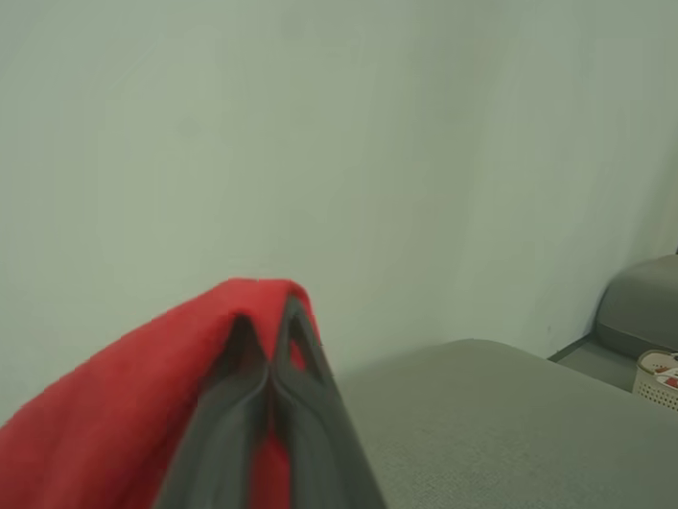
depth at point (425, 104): 22.5 inches
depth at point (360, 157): 20.9 inches
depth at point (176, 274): 16.9 inches
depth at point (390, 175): 22.3 inches
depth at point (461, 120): 24.6 inches
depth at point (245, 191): 17.8 inches
